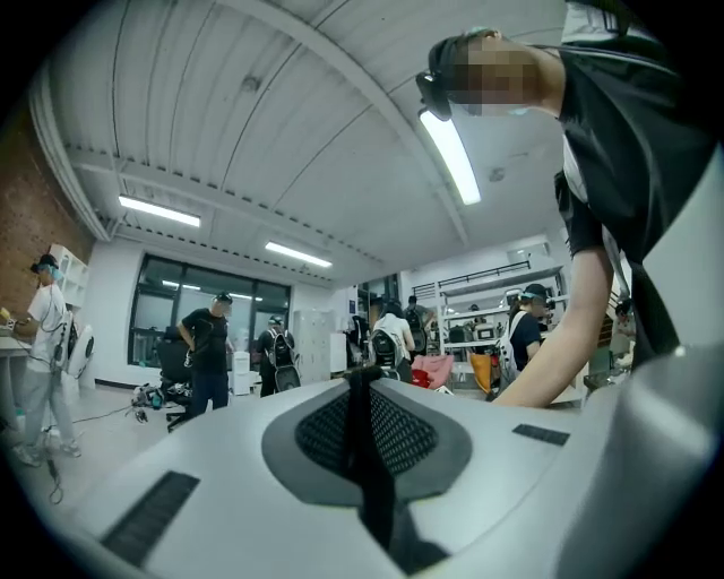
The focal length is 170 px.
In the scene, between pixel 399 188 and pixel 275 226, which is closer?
pixel 399 188

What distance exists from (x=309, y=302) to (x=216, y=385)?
3.122 m

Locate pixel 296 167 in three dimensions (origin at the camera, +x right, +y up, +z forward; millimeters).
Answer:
(-679, 1331, 1546)

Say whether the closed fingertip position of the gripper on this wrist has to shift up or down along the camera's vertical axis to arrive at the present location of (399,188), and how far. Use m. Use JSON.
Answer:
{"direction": "up", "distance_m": 1.319}

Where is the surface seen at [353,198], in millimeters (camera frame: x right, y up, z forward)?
(-86, 1205, 2053)

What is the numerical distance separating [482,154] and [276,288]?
4540mm

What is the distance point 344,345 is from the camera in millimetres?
4311

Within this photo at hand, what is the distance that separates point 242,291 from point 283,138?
3269mm

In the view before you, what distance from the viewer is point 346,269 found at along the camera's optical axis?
13.187 feet

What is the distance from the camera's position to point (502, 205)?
1.903 metres

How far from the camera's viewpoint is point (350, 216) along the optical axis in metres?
2.386

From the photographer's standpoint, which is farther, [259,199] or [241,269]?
[241,269]

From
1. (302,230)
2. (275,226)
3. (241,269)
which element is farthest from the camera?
(241,269)

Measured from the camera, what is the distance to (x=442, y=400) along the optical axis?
6.8 cm

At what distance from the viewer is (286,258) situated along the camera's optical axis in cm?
350.3

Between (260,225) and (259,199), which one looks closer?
(259,199)

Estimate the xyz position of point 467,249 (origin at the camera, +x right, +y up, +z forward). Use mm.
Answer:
(2281, 894, 3232)

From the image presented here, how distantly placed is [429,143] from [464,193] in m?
0.637

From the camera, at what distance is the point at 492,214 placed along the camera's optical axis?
83.52 inches

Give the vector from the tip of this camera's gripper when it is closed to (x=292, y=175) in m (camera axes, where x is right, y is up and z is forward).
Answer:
(-0.770, 1.358, 1.530)

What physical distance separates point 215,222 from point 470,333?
4.286 metres

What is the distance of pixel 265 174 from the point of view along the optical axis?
1.564 metres

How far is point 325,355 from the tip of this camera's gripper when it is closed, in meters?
4.112

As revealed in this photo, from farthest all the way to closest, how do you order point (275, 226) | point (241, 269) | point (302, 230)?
point (241, 269) > point (302, 230) > point (275, 226)

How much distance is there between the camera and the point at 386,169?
162.1 cm

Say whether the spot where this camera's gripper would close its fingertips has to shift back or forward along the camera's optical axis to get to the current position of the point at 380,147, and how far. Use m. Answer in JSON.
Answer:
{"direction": "forward", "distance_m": 1.263}

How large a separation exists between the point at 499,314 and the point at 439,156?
7.250 ft
